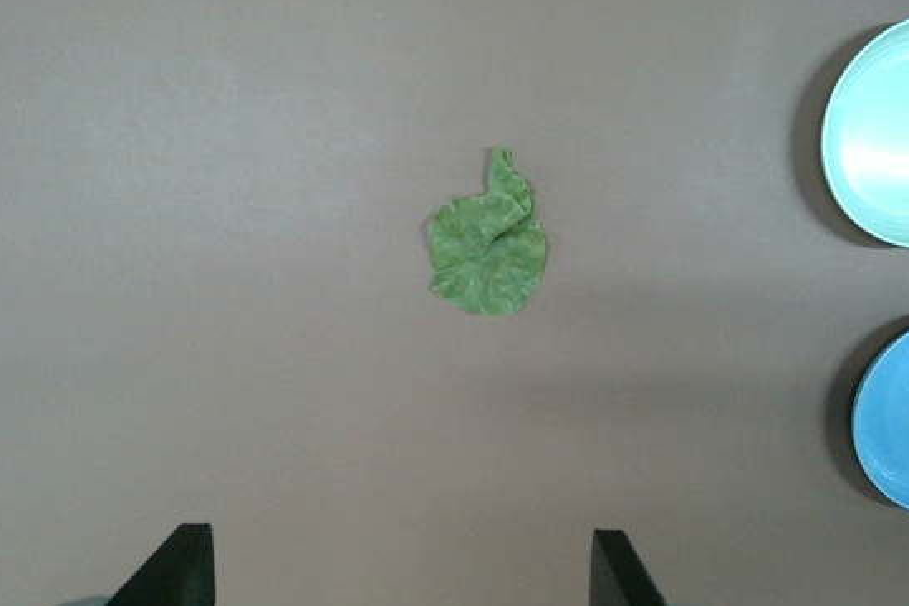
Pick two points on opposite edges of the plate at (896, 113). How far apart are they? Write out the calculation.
Actual size ≈ 18.6 cm
Edges: (894, 25), (894, 244)
Size in pixels = 244 - 25 = 219 px
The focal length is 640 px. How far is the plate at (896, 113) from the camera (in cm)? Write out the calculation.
Depth = focal length * actual size / size in pixels = 640 * 18.6 / 219 = 54.4 cm
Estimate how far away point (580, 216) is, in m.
0.590
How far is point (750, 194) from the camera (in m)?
0.587
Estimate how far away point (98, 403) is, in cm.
61.7
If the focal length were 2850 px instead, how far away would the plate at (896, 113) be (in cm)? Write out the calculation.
Depth = focal length * actual size / size in pixels = 2850 * 18.6 / 219 = 242.1 cm
